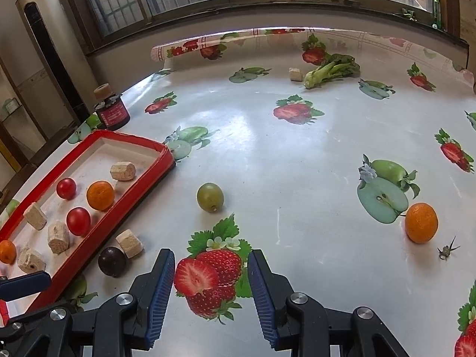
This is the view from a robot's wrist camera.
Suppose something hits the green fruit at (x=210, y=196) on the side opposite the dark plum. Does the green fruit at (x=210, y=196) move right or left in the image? left
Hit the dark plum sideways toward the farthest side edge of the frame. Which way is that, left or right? right
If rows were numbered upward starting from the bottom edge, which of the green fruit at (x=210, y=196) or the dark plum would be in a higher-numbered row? the green fruit
